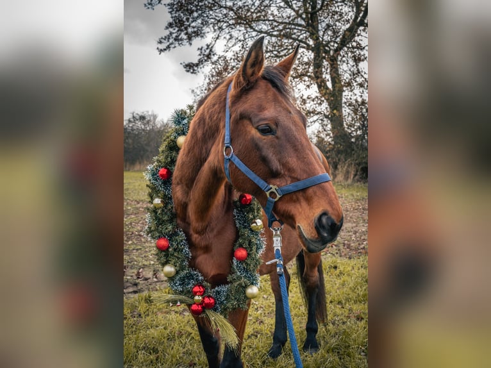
> What's your best estimate of how long the christmas wreath is in metres?
0.82 m.
> Please report the distance between the lens and the christmas wreath. (Unit: metres)
1.36 m.
